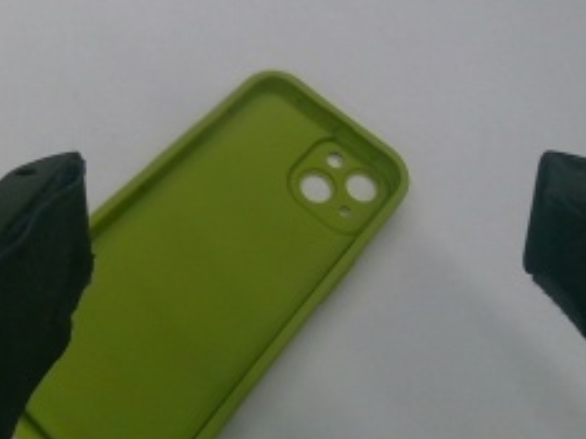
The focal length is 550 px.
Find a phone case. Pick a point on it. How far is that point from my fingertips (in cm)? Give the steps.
Where the fingertips would meet: at (300, 186), depth ≈ 11.2 cm
Phone case: at (229, 234), depth ≈ 19.5 cm
Forward = object depth - fingertip depth = 19.5 - 11.2 = 8.3 cm
Right of the fingertips ≈ -1.8 cm
Down from the fingertips ≈ 2.3 cm
Distance = sqrt(forward^2 + right^2 + down^2) = sqrt(8.3^2 + (-1.8)^2 + 2.3^2) = 8.8 cm
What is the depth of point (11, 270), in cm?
6.9
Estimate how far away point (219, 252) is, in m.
0.191
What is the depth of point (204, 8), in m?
0.253
